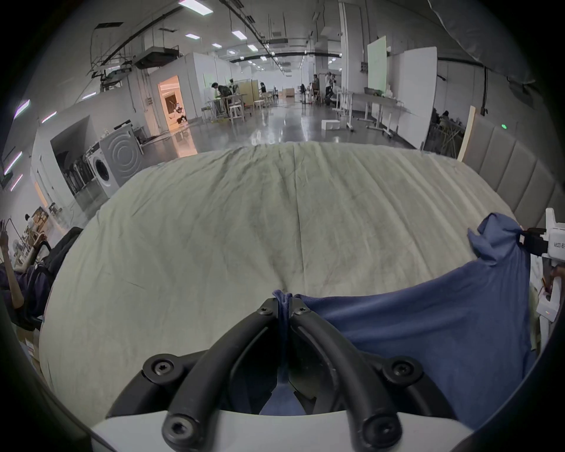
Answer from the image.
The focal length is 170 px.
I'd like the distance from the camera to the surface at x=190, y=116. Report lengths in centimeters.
I'd say 485.5 cm.
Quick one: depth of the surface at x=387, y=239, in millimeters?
Roughly 264 mm from the viewpoint.
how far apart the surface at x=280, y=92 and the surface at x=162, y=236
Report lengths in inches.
Roughly 286.0 in.
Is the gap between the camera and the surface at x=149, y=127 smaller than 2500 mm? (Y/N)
N
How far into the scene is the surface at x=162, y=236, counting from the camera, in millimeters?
The depth is 303 mm.
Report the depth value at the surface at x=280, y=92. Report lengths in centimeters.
Roughly 525.5 cm.
